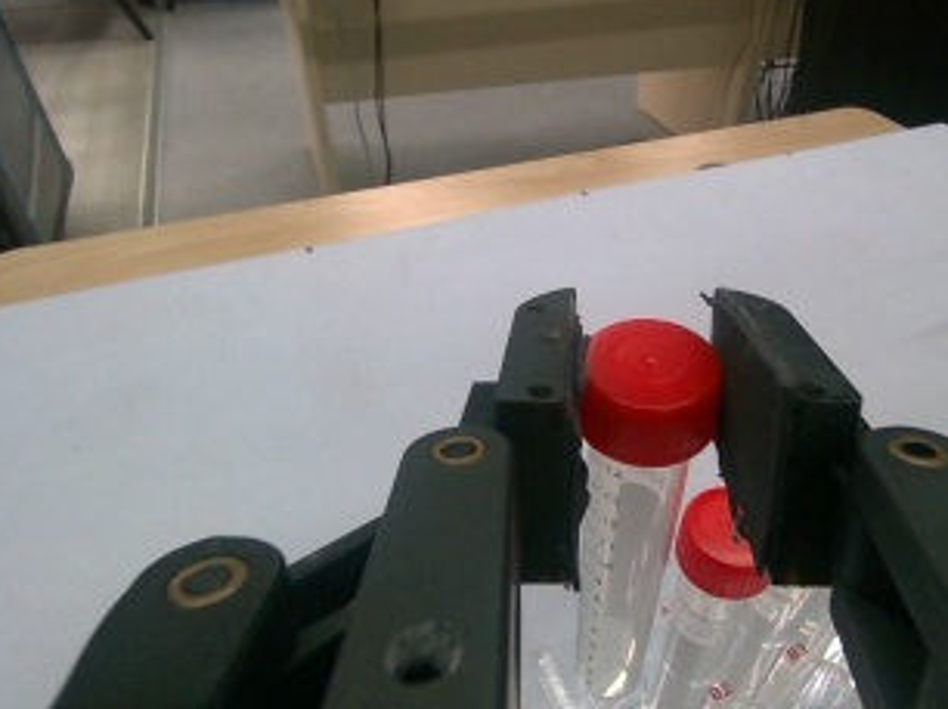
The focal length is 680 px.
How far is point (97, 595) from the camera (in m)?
0.249
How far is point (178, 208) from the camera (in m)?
1.801
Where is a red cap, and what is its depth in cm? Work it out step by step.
Position in the image: (714, 558)
Edges: (692, 504), (735, 600)
Span in the image = √((735 − 692)² + (600 − 504)²) = 105 px
Actual span ≈ 1.9 cm
Distance = focal length × actual span / span in the image = 680 × 1.9 / 105 = 12.3 cm
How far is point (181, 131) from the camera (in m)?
2.186
